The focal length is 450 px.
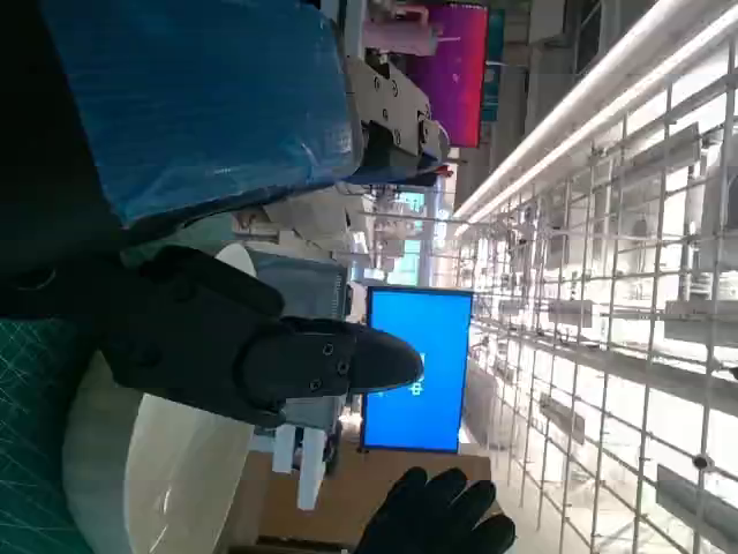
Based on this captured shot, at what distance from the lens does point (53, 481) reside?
233 millimetres

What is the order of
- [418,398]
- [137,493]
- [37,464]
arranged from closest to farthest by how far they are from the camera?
1. [37,464]
2. [137,493]
3. [418,398]

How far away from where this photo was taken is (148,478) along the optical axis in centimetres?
33.9

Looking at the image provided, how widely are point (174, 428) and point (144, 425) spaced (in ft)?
0.189

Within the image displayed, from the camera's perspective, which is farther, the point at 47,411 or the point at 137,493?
the point at 137,493

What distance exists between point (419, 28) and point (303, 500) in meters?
1.547

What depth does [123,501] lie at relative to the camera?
8.34 inches

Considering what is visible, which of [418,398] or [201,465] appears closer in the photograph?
[201,465]

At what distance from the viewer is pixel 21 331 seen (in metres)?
0.210

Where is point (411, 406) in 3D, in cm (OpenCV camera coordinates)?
(13.6, 39.5, 140.8)

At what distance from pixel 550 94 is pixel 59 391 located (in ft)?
17.196

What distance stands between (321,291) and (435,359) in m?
0.471

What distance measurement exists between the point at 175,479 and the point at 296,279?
2.606ft

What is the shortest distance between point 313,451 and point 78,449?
3.943ft

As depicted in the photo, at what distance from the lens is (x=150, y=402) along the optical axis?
0.331 metres

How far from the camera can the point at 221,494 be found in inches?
15.73

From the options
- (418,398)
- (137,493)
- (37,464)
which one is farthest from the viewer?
(418,398)

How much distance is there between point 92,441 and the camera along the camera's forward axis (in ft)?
0.712

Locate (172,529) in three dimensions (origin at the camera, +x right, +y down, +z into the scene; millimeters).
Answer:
(-153, 195, 351)

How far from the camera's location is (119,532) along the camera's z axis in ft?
0.717

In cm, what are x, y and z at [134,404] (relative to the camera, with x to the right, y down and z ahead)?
(-12.0, 6.4, 23.2)

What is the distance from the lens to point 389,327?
1399 mm
